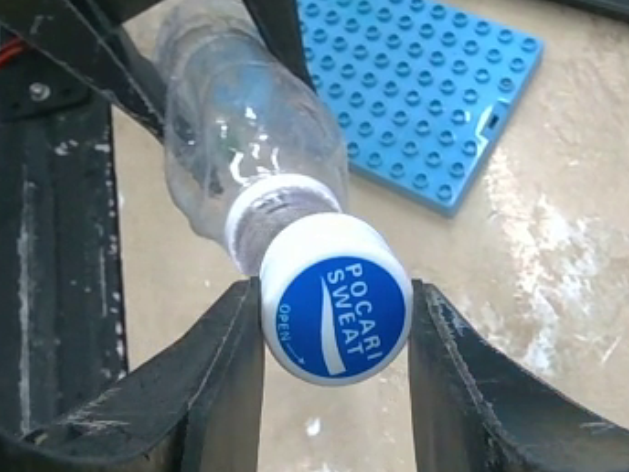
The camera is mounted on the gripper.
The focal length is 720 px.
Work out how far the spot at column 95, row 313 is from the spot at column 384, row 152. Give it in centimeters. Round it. 21 cm
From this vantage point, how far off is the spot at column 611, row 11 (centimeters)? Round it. 44 cm
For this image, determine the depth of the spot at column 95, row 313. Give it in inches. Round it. 18 in
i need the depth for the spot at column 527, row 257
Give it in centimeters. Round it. 41 cm
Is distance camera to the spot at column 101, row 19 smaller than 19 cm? No
